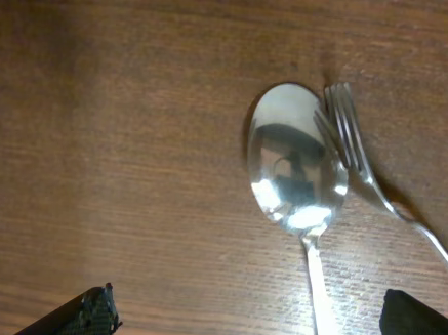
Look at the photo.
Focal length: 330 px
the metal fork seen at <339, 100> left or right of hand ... right
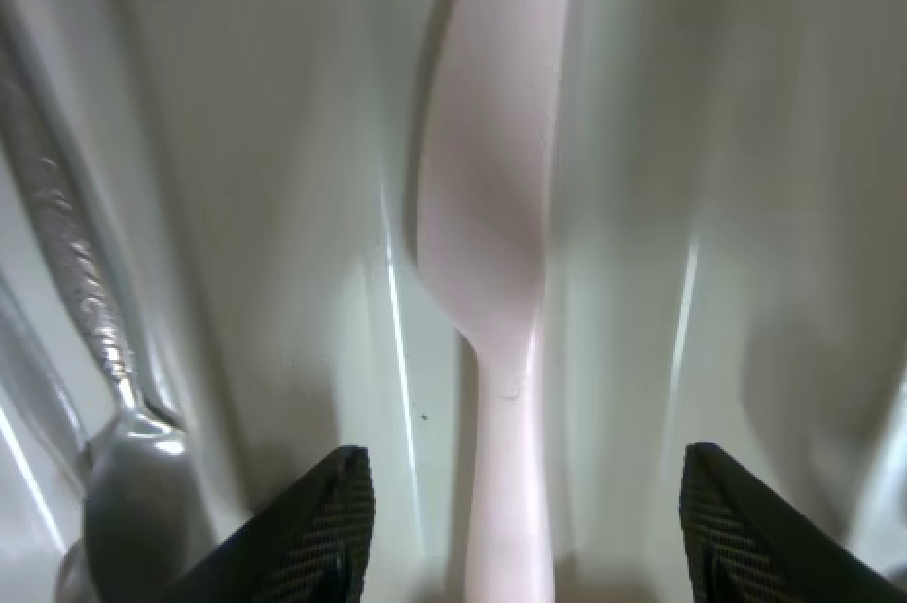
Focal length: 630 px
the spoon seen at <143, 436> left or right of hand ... left
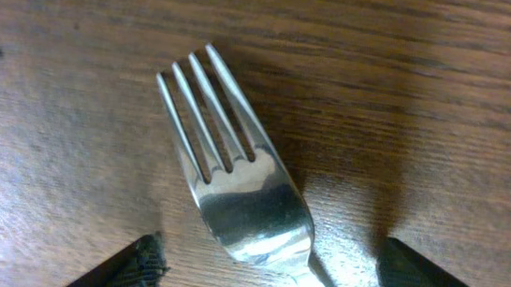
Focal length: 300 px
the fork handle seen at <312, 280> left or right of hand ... right
